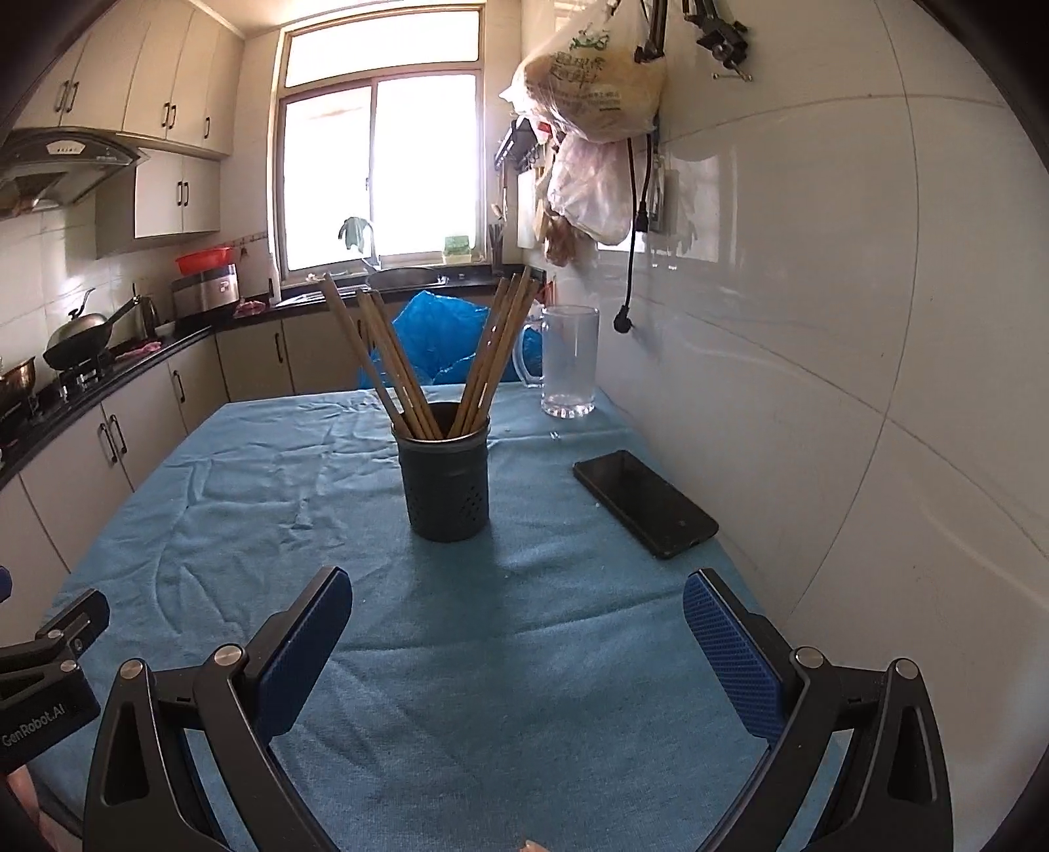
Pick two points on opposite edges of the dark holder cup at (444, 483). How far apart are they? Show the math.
Real size ~ 7.0 cm
Endpoints: (404, 489), (487, 478)
Size in pixels = sqrt((487 - 404)**2 + (489 - 478)**2) = 84 px
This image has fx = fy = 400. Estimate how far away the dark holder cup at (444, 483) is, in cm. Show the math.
Distance from the camera = focal length * real size / size in pixels = 400 * 7.0 / 84 = 33.3 cm
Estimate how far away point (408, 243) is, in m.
1.86
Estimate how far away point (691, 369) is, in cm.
56.4
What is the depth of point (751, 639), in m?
0.07
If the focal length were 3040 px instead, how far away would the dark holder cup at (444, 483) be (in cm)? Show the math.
Distance from the camera = focal length * real size / size in pixels = 3040 * 7.0 / 84 = 253.3 cm
